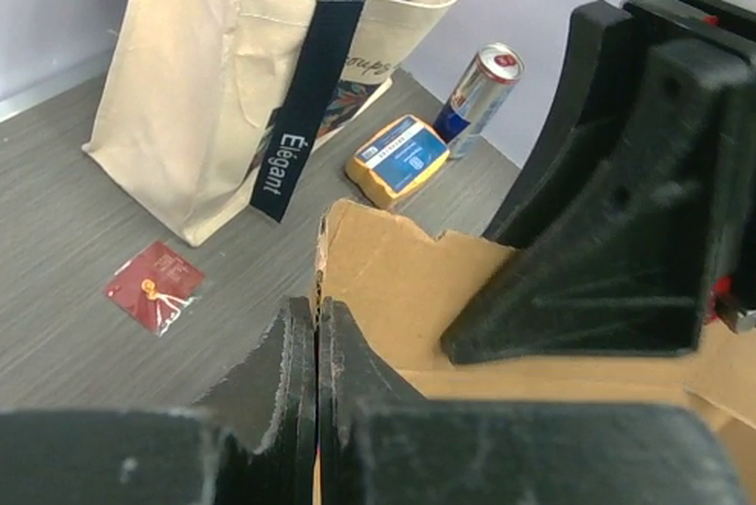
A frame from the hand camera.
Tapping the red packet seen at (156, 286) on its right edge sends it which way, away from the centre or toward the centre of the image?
away from the centre
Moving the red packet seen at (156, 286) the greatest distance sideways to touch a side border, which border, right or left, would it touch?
right
